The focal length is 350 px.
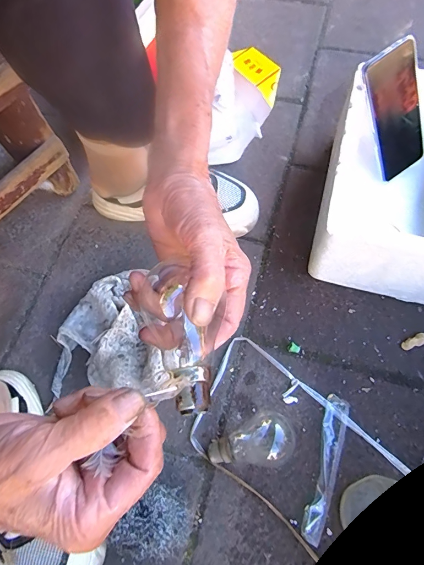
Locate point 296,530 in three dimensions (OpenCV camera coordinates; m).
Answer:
(0.090, 0.265, 0.376)

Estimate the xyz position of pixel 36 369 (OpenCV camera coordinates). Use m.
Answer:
(-0.230, 0.113, 0.460)

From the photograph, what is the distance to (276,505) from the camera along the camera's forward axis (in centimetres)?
38.8

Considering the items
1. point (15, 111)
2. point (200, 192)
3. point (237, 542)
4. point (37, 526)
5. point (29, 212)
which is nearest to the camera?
point (37, 526)

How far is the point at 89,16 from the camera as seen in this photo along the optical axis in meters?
0.232

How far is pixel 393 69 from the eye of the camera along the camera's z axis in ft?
1.445

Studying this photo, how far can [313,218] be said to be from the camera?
0.534 metres

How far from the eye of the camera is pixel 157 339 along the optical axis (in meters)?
0.250

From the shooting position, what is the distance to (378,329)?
18.22 inches

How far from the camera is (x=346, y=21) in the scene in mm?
715

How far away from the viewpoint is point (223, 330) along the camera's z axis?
251 millimetres

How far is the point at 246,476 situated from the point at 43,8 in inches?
17.75

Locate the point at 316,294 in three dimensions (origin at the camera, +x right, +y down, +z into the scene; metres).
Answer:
(0.144, 0.016, 0.486)

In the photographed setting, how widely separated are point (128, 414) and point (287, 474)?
29.3 cm

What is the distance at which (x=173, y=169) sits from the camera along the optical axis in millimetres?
240

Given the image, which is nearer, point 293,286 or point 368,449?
point 368,449

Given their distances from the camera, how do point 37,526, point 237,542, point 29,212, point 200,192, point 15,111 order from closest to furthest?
point 37,526 → point 200,192 → point 237,542 → point 15,111 → point 29,212

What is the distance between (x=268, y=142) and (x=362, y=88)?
0.173 m

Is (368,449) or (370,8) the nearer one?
(368,449)

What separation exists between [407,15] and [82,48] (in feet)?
2.531

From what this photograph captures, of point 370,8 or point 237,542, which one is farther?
point 370,8

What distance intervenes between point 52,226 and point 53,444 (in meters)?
0.454

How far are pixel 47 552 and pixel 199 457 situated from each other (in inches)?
6.72
